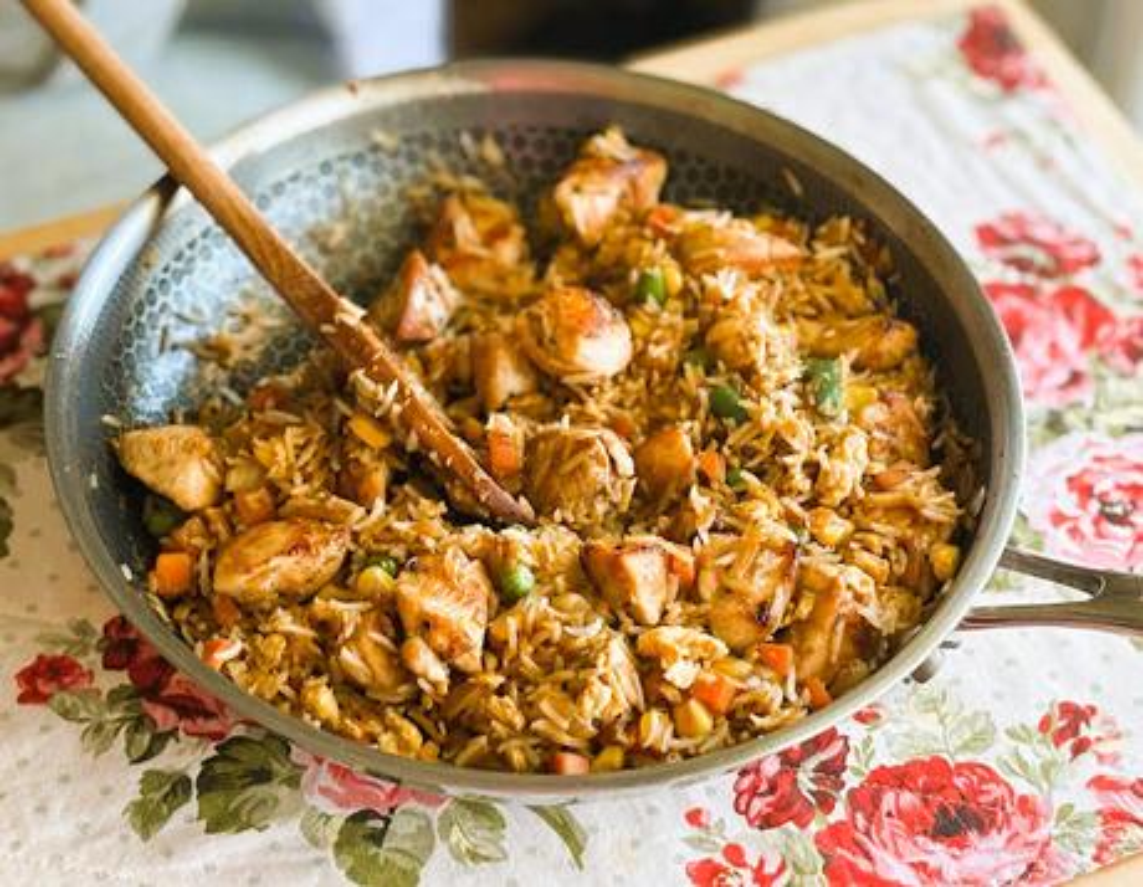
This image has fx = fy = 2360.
**Width of the browned chicken piece at (279, 560) please. Reply in plain English.**
Maybe 24 mm.

**Please give distance of the browned chicken piece at (279, 560) from the fried rice at (624, 458). Reply in plain English.**
112 mm or so.

**Let's figure out how wide the fried rice at (624, 458) is. Reply in plain English.**
About 252 mm.

**So how far away from us is the browned chicken piece at (279, 560) in this picture? Reply in plain English.**
Estimated at 715 mm.

**Could you estimate how far the fried rice at (624, 458) is from the camera? Reply in plain English.**
About 736 mm.

